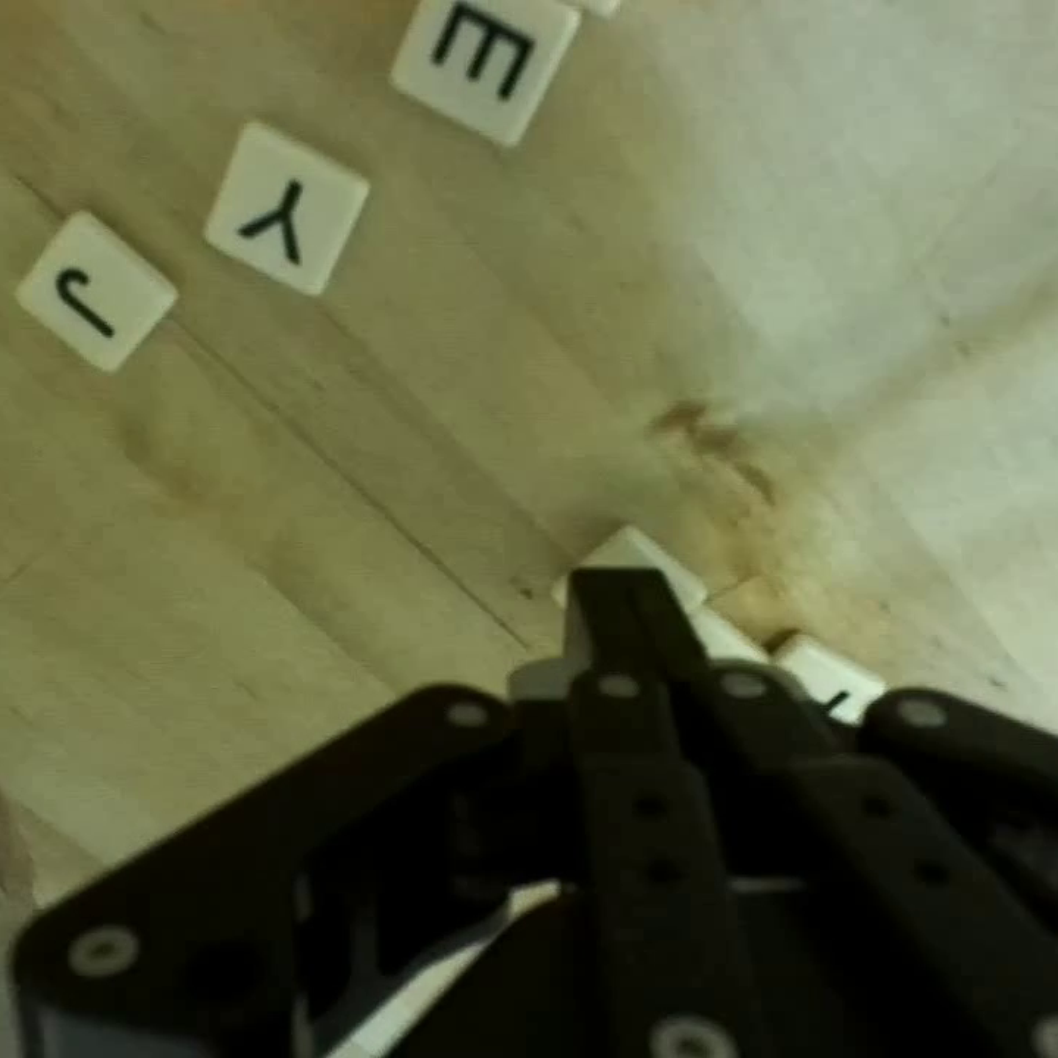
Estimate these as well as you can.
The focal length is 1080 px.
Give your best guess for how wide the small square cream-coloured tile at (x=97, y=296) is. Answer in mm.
Roughly 19 mm
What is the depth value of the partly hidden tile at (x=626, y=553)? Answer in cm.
Roughly 18.1 cm
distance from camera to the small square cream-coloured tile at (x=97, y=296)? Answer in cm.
Roughly 16.3 cm
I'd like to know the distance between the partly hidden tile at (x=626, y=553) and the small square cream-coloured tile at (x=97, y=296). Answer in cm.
Roughly 9.4 cm
